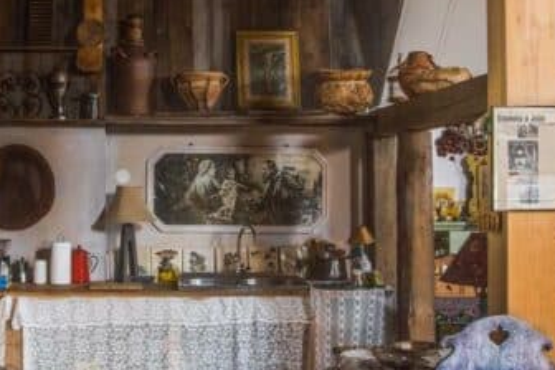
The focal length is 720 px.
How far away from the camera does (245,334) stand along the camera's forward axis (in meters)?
5.77

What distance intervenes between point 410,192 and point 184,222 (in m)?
1.96

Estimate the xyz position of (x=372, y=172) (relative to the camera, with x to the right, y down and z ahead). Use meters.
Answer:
(0.81, -0.11, 6.49)

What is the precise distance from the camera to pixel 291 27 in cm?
655

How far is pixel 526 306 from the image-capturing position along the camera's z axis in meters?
3.71

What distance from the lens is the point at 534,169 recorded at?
365 cm

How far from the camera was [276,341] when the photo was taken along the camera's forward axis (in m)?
5.82

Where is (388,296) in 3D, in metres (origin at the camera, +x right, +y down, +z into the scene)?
(0.86, 0.88, 5.93)

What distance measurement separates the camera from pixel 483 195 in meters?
7.08

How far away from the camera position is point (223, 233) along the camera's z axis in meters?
6.47

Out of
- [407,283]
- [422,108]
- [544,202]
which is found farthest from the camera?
[407,283]

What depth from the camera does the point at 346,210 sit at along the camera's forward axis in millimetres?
6629

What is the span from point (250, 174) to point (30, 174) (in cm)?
195

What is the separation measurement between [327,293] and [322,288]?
0.10 meters

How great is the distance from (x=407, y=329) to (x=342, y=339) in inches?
21.7

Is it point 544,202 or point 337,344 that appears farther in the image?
point 337,344

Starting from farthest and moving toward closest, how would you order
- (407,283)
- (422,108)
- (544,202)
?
(407,283) > (422,108) > (544,202)

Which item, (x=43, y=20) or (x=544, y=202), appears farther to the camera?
(x=43, y=20)

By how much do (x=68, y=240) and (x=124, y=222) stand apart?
593 mm

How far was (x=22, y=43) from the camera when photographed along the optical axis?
19.9 ft

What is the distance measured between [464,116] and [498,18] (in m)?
0.81

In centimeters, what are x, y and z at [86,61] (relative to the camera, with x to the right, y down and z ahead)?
(-167, -107, 604)

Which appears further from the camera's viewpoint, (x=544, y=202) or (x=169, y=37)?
(x=169, y=37)
